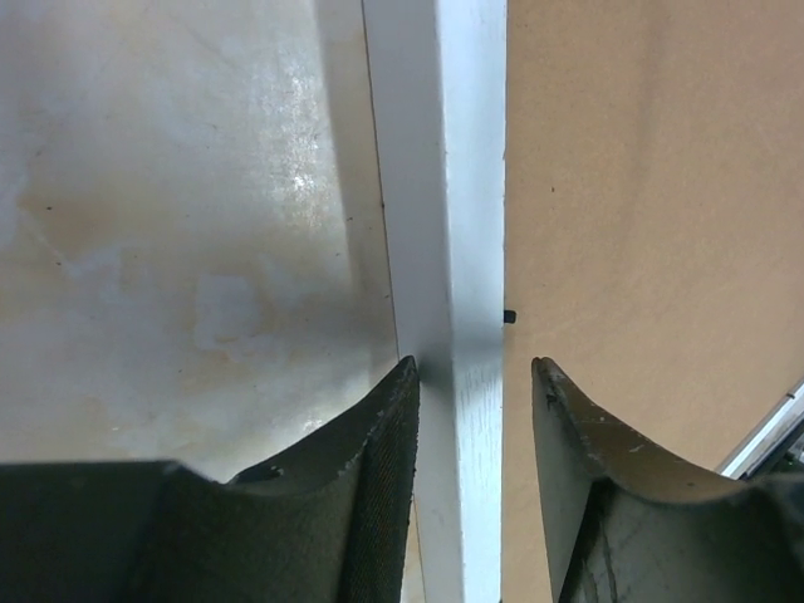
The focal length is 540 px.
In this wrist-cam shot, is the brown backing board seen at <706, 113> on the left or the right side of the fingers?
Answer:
right
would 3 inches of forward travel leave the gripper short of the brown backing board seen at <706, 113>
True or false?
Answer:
true
